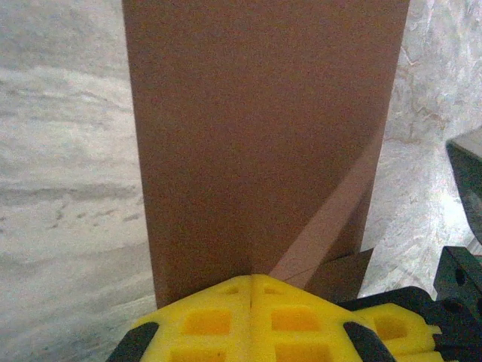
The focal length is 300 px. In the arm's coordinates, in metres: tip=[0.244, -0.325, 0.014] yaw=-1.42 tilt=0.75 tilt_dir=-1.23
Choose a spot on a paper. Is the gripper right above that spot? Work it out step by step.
Paper: pixel (256, 136)
Where the gripper would land: (245, 290)
Offset right in the image ~ 0.003 m
Offset up in the image ~ 0.048 m
Image right, in the arm's axes = (cos(yaw), sin(yaw)) = (cos(-1.42), sin(-1.42)) = (0.150, -0.989)
Image up, in the arm's axes = (-sin(yaw), cos(yaw)) = (0.989, 0.150)
Move = offset right * image right + offset up * image up = 0.003 * (0.150, -0.989) + 0.048 * (0.989, 0.150) = (0.048, 0.004) m
New position = tip + move = (0.244, -0.325) + (0.048, 0.004) = (0.292, -0.321) m
Length of the move = sqrt(0.048**2 + 0.004**2) = 0.048 m
Lined up (within 0.02 m)? 0.048 >= 0.02, so no
